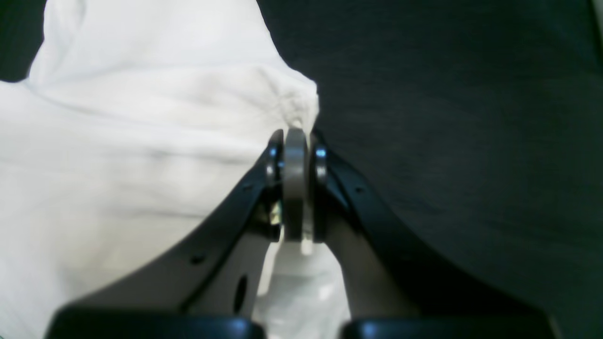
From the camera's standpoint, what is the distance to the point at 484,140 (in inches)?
6.97

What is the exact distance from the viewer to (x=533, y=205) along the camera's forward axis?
0.18 m

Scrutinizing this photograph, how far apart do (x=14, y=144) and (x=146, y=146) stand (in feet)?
0.35

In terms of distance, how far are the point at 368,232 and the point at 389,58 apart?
155mm

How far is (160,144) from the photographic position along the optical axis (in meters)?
0.18

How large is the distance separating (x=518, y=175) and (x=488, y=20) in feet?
0.36

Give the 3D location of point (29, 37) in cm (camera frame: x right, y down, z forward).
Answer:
(-21.1, -10.2, 19.5)

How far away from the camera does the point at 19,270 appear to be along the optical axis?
0.19 metres

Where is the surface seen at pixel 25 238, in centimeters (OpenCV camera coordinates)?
(-20.5, 5.1, 18.7)

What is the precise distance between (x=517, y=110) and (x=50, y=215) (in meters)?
0.34

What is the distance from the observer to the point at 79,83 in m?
0.19

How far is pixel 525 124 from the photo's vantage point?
0.579 ft

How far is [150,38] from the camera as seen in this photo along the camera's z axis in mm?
190

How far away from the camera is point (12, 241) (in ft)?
0.62

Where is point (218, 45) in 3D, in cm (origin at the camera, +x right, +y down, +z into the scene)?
(-6.1, -9.1, 19.0)

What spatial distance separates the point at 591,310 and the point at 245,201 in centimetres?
24.6

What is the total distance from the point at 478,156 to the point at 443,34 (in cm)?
8.8

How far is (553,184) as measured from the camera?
17.7 centimetres
